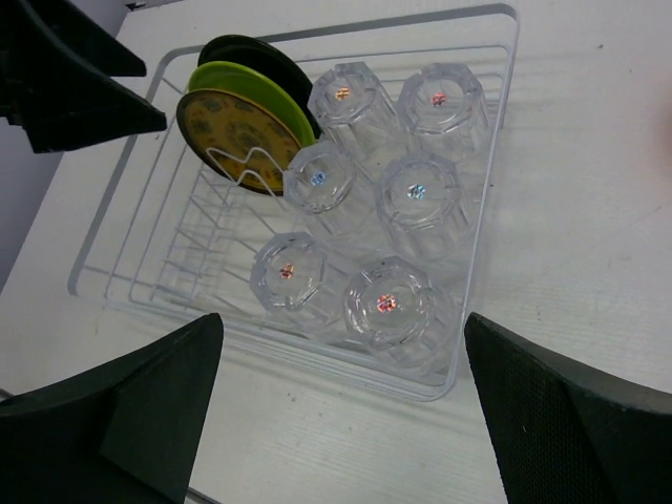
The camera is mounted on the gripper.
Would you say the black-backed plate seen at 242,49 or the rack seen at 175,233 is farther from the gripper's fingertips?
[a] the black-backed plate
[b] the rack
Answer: b
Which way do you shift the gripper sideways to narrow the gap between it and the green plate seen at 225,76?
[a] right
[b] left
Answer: b
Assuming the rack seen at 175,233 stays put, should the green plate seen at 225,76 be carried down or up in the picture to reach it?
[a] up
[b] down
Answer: b
